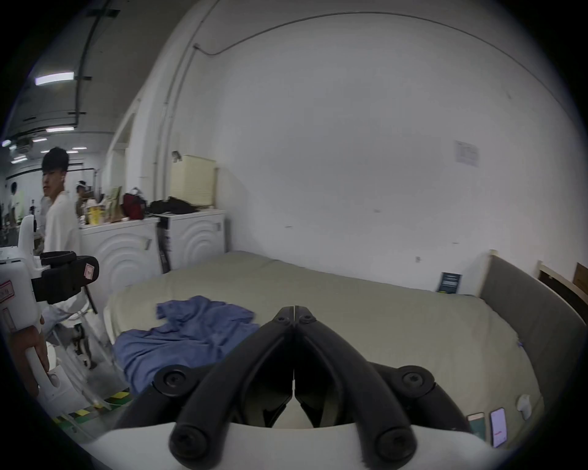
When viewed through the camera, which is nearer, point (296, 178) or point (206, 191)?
point (296, 178)

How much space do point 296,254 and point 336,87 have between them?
137.9cm

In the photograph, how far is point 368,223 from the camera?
110.2 centimetres

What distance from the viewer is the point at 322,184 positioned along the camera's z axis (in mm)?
1199

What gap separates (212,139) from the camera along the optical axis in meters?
1.623

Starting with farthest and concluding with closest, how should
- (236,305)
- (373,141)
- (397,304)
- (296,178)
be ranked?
(296,178) → (373,141) → (397,304) → (236,305)

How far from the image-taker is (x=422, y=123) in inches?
31.73

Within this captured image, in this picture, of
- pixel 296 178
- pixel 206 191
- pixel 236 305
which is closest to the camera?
pixel 236 305

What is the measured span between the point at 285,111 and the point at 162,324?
5.335ft

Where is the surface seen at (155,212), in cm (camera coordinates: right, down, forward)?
(-108.8, -17.9, 107.4)

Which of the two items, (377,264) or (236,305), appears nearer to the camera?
(236,305)

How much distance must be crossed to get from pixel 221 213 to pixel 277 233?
53.4 cm

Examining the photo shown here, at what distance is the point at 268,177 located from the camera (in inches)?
54.41

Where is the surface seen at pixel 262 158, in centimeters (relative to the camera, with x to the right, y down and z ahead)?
(-27.2, -66.2, 138.2)

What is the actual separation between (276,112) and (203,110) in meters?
1.197

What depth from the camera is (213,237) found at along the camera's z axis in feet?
4.540

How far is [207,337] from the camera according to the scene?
1.589 ft

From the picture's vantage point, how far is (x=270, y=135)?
131.6cm

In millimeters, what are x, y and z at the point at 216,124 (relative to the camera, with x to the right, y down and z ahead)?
(-863, -1246, 1568)

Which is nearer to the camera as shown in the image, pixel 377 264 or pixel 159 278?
pixel 159 278

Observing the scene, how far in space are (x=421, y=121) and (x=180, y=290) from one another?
1.803 m

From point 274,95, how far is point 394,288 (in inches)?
71.51

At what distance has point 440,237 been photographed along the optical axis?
89.1cm
